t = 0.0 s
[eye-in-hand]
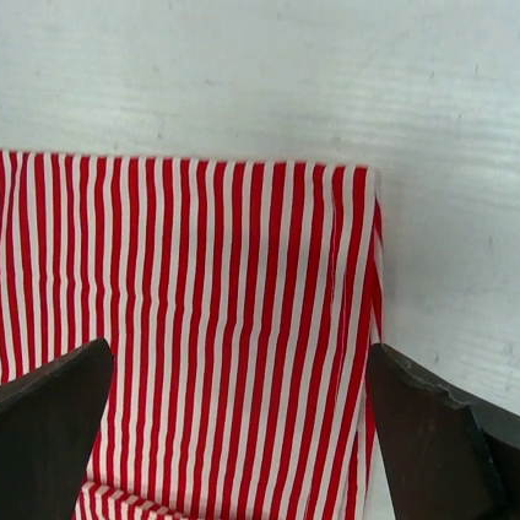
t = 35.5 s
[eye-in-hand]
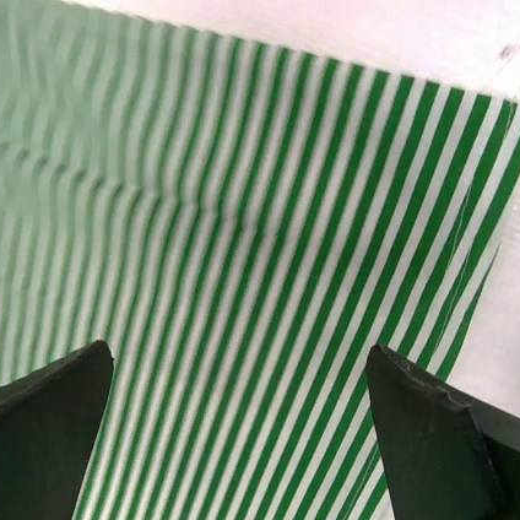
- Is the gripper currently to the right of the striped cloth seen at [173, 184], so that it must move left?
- yes
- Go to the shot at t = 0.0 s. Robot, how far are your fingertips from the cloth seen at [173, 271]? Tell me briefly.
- The fingertips are 10.6 cm from the cloth seen at [173, 271].
